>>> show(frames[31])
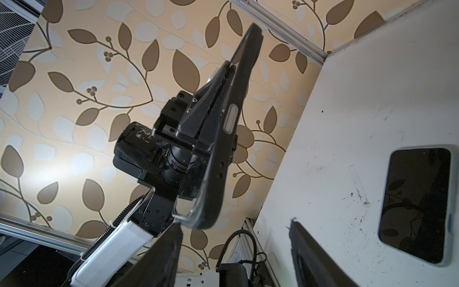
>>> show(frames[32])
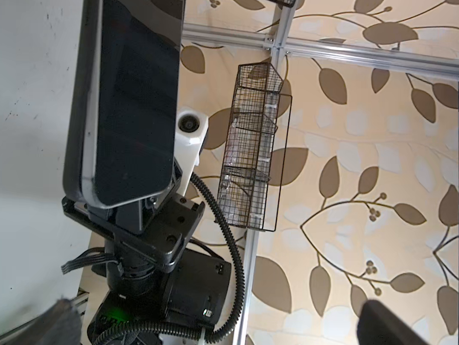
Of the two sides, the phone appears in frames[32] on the left.
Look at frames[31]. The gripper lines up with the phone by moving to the right.
